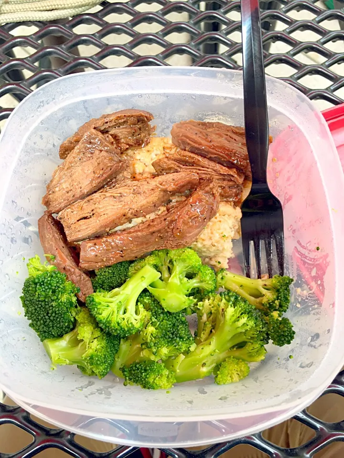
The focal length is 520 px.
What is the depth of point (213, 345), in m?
0.261
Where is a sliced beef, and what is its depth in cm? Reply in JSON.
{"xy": [122, 204], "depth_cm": 27.4}
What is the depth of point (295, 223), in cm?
28.3
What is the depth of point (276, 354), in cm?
26.7
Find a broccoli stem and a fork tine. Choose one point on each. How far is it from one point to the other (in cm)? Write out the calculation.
Broccoli stem: pixel (133, 289), depth ≈ 26.4 cm
Fork tine: pixel (257, 255), depth ≈ 28.1 cm
Offset in the image plane ≈ 6.8 cm
Depth offset = 28.1 − 26.4 = 1.7 cm
Total distance = √(offset in the image plane² + depth offset²) = √(6.8² + 1.7²) = 7.0 cm
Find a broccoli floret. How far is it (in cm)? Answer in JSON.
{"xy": [222, 336], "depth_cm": 26.1}
